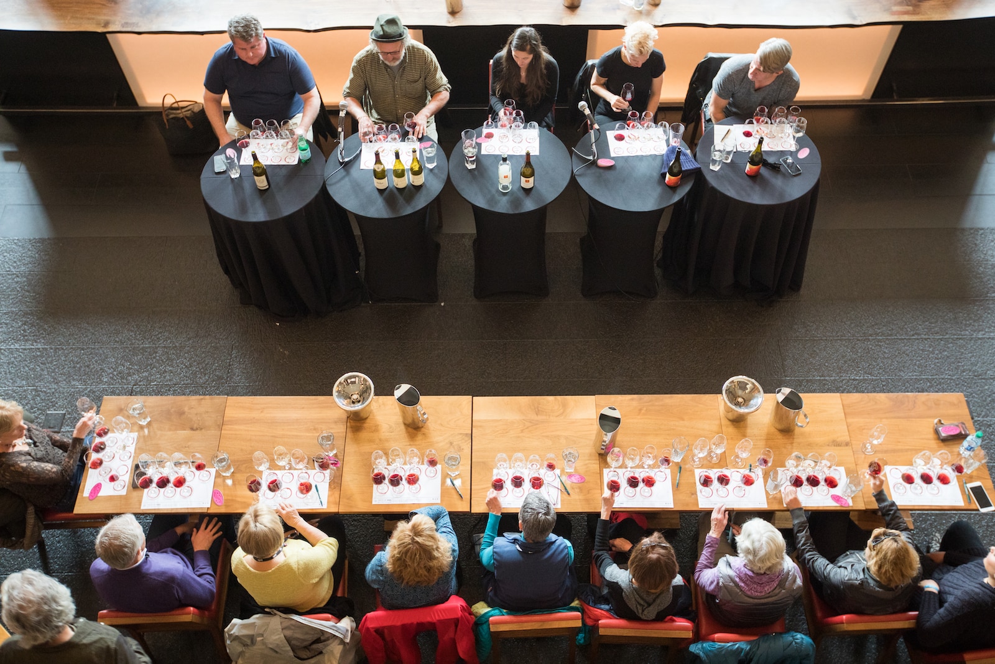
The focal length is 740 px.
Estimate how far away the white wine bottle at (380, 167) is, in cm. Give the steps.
Edges: (377, 150), (382, 190)
Actual span ≈ 23.7 cm
Apparent span = sqrt((382 - 377)^2 + (190 - 150)^2) = 40 px
Distance from the camera = focal length * actual span / apparent span = 740 * 23.7 / 40 = 438.4 cm
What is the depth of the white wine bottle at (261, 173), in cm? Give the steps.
Edges: (254, 151), (264, 190)
Actual span ≈ 23.8 cm
Apparent span = sqrt((264 - 254)^2 + (190 - 151)^2) = 40 px
Distance from the camera = focal length * actual span / apparent span = 740 * 23.8 / 40 = 440.3 cm
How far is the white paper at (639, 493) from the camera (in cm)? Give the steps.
Edges: (603, 486), (672, 486)
Actual span ≈ 33.2 cm
Apparent span = 672 - 603 = 69 px
Distance from the camera = focal length * actual span / apparent span = 740 * 33.2 / 69 = 356.1 cm
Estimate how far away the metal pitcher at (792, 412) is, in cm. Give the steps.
Edges: (789, 387), (789, 432)
Actual span ≈ 22.0 cm
Apparent span = 432 - 387 = 45 px
Distance from the camera = focal length * actual span / apparent span = 740 * 22.0 / 45 = 361.8 cm
